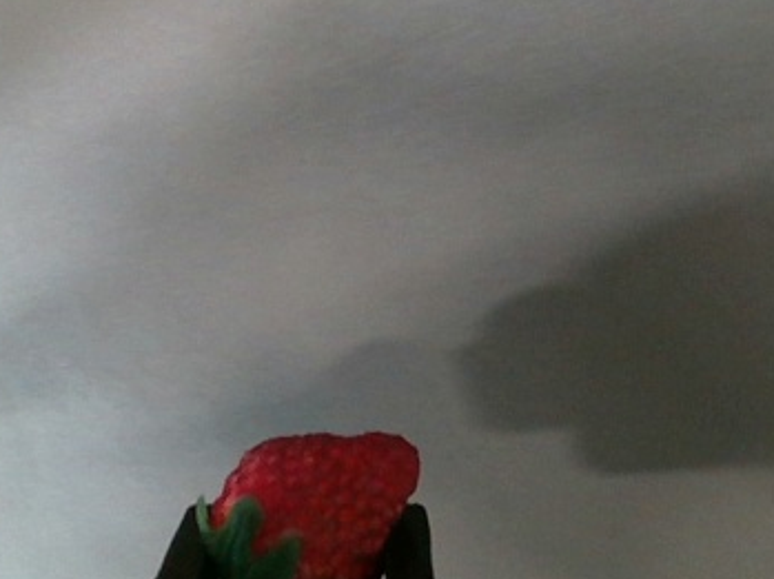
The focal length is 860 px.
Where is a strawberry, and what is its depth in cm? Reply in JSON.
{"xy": [304, 513], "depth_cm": 14.2}
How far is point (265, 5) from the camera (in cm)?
17.7
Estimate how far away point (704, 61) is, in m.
0.138
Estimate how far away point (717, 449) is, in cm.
16.7
